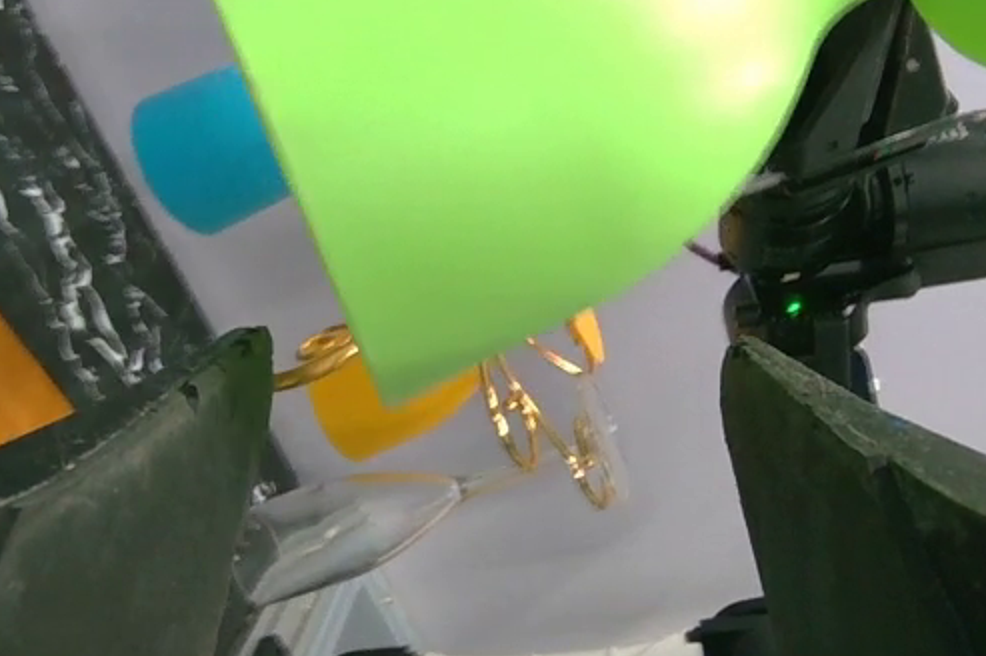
Input: How far are the gripper fingertips from the blue cup?
1) 53.5 cm 2) 22.1 cm 3) 34.4 cm
Output: 3)
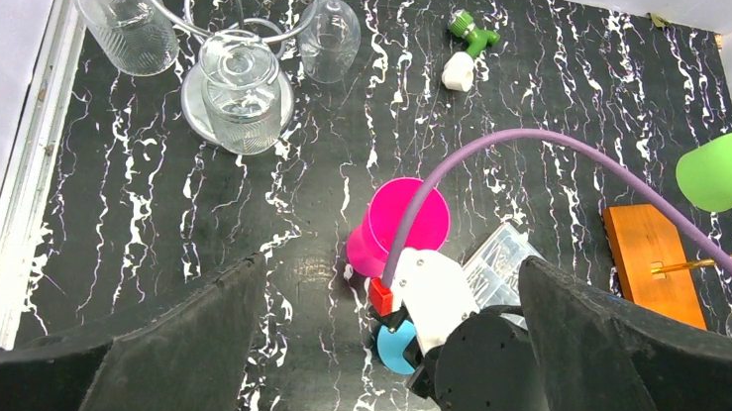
Input: How far are the gripper fingertips from the pink cup?
1) 5.9 cm 2) 53.8 cm 3) 25.8 cm 4) 12.4 cm
Output: 3)
